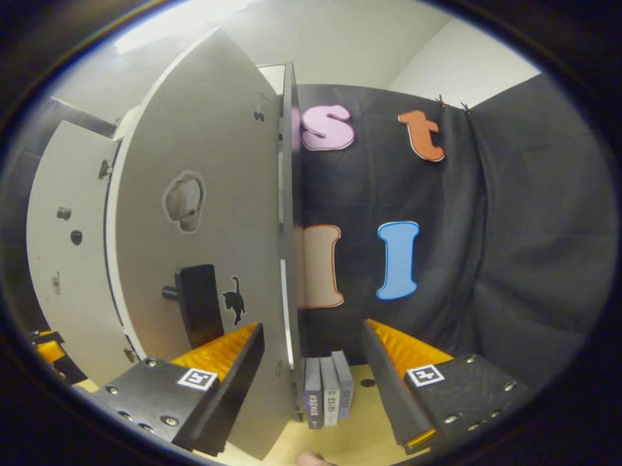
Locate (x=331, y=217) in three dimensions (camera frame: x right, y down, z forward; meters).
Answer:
(0.069, -0.058, 0.697)

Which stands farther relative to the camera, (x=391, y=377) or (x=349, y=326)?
(x=349, y=326)

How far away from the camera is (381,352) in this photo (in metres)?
0.100

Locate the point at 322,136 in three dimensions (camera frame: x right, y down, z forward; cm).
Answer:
(4.2, -40.2, 69.2)

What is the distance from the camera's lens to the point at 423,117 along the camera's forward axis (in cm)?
68.9

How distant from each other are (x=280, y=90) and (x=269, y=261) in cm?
40.7

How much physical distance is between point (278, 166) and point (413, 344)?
33.9 cm

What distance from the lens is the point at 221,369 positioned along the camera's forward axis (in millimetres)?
78

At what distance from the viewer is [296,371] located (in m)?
0.325

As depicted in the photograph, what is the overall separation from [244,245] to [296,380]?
0.346 meters

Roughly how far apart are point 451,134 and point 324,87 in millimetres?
608

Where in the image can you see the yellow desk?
(367, 413)

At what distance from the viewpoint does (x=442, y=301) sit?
0.705 metres

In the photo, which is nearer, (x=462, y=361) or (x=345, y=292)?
(x=462, y=361)

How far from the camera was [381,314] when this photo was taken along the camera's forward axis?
27.82 inches

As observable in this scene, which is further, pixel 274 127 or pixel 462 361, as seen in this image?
pixel 274 127

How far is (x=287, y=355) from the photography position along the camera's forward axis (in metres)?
0.320

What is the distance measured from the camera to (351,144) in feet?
2.272

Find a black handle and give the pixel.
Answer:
(197, 303)
